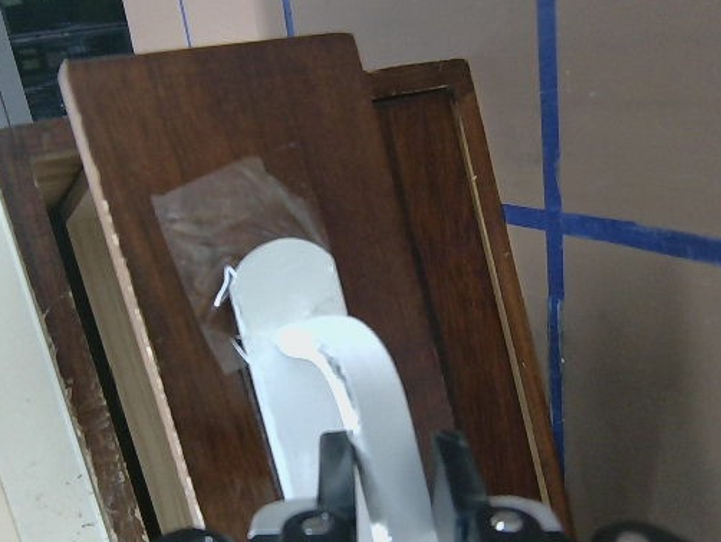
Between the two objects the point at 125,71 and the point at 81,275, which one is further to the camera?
the point at 81,275

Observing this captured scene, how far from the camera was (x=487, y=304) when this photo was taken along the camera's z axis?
0.32m

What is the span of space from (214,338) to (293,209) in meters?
0.04

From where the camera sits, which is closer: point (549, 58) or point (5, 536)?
point (5, 536)

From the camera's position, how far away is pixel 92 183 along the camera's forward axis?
0.16m

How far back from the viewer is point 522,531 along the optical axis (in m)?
0.11

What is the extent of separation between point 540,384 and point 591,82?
14.4 centimetres

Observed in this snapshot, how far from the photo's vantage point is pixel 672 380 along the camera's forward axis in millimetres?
264

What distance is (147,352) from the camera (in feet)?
0.55

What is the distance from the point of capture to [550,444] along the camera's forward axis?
330 millimetres

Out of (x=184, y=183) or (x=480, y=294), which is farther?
(x=480, y=294)

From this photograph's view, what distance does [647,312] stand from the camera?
26.6 cm

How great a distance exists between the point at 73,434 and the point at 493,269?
194mm

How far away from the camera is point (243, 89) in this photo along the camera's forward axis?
0.581 feet

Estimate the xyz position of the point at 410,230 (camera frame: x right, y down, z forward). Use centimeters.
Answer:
(2.2, -1.8, 30.0)

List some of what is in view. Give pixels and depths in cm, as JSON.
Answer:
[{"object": "long white bar handle", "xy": [342, 387], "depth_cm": 15.1}]

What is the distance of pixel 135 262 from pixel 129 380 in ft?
0.30

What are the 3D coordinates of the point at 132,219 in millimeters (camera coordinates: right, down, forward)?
(-55, -12, 162)
